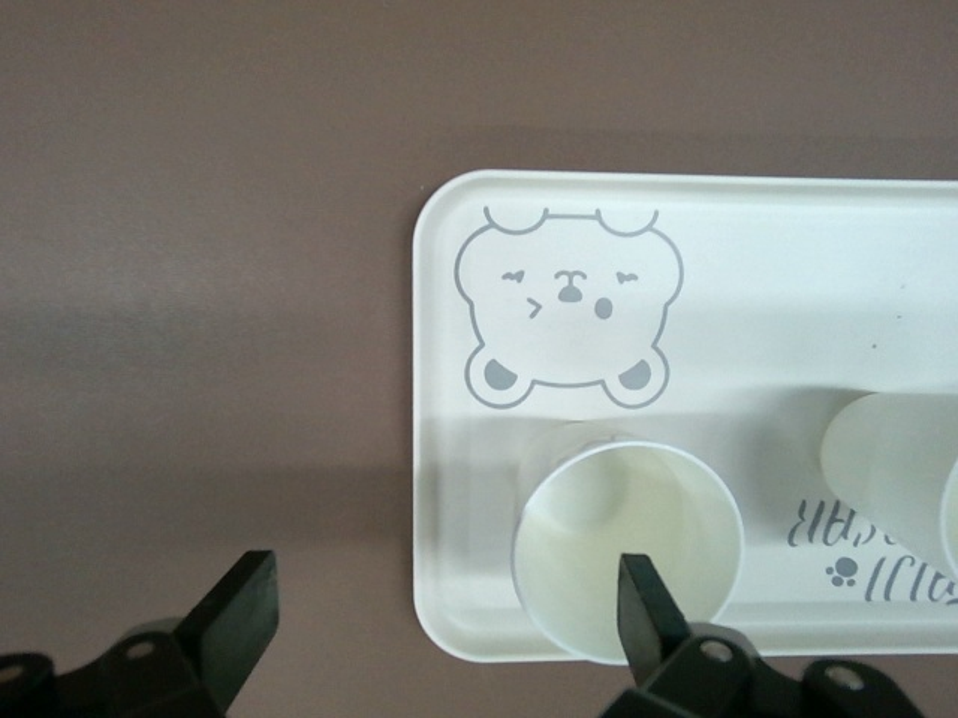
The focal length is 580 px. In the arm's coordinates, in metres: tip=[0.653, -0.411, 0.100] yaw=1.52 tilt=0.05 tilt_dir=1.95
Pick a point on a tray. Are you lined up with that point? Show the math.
Tray: at (749, 253)
Where the gripper would land: (450, 486)
Gap right in the image ≈ 0.139 m
Gap up in the image ≈ 0.104 m
Image right, in the arm's axes = (cos(yaw), sin(yaw)) = (cos(1.52), sin(1.52)) = (0.051, 0.999)
Image up, in the arm's axes = (-sin(yaw), cos(yaw)) = (-0.999, 0.051)
Move = gap right · image right + gap up · image up = 0.139 · (0.051, 0.999) + 0.104 · (-0.999, 0.051) = (-0.097, 0.144) m
New position = tip + move = (0.653, -0.411) + (-0.097, 0.144) = (0.556, -0.267) m
Distance to move = √((-0.097)² + 0.144²) = 0.174 m
Lined up (within 0.02 m)? 0.174 ≥ 0.02, so no
